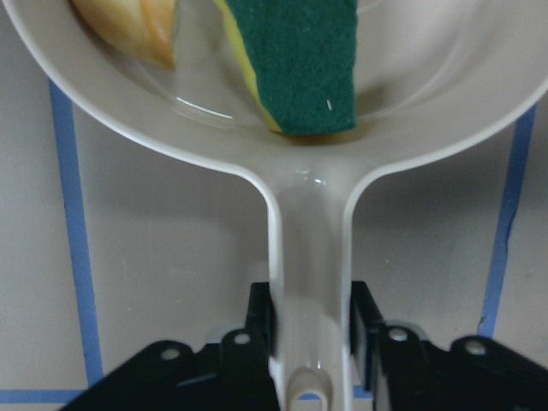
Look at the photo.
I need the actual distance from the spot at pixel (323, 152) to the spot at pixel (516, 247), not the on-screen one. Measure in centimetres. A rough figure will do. 15
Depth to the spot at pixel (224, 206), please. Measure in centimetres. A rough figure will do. 22
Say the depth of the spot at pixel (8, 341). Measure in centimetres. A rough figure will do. 23
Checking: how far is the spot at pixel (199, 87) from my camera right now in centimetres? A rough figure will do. 18
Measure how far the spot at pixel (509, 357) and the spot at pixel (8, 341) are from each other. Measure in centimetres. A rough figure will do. 25
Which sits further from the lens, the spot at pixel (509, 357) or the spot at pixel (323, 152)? spot at pixel (323, 152)
